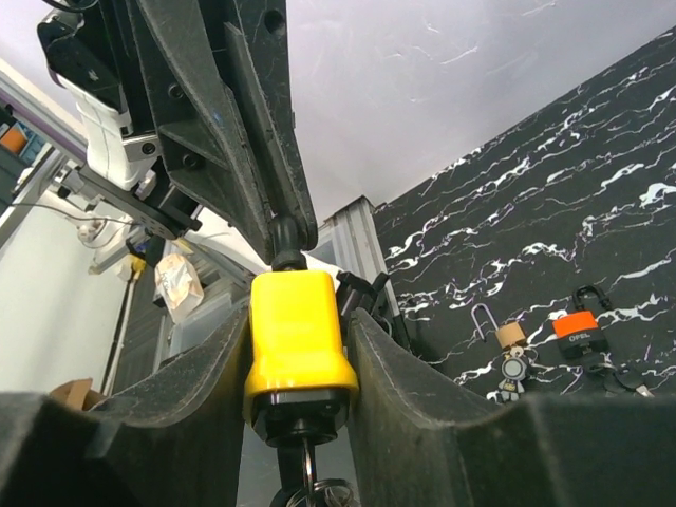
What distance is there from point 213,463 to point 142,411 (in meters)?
0.025

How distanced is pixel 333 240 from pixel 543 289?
16.22 inches

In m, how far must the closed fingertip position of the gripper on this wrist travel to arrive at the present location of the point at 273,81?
0.082

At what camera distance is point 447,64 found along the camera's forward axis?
742 millimetres

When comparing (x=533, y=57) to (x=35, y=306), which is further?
(x=35, y=306)

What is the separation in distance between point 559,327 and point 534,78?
1.472ft

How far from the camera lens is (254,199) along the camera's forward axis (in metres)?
0.152

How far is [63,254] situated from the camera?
2.661 m

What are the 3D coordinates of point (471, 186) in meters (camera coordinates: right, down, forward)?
(0.216, -0.109, 0.764)

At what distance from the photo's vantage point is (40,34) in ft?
0.852

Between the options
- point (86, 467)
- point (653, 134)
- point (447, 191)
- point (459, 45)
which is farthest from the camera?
point (447, 191)

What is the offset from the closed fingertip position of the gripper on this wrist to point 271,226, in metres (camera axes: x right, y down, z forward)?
(-0.010, -0.030, 0.005)

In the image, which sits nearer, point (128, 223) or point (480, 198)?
point (480, 198)

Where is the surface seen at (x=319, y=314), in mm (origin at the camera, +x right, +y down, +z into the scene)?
(-5, 16, 117)

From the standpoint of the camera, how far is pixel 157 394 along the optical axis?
0.076m

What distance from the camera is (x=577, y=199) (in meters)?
0.639

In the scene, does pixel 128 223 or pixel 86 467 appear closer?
pixel 86 467

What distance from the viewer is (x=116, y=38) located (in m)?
0.178

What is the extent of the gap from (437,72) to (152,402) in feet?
2.528

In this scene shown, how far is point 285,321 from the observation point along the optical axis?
11.5cm

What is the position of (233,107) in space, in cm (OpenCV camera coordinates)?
(-3.5, -5.0, 15.3)

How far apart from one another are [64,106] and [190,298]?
482 millimetres

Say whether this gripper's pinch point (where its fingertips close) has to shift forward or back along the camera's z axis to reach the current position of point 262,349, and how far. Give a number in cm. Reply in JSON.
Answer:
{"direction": "back", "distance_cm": 3.7}

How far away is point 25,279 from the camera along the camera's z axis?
2.348 meters

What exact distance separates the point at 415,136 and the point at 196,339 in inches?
23.75

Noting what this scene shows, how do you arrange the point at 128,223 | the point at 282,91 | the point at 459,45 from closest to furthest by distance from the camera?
the point at 282,91, the point at 459,45, the point at 128,223

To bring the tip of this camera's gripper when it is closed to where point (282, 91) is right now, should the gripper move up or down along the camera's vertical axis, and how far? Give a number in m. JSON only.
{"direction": "up", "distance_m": 0.077}
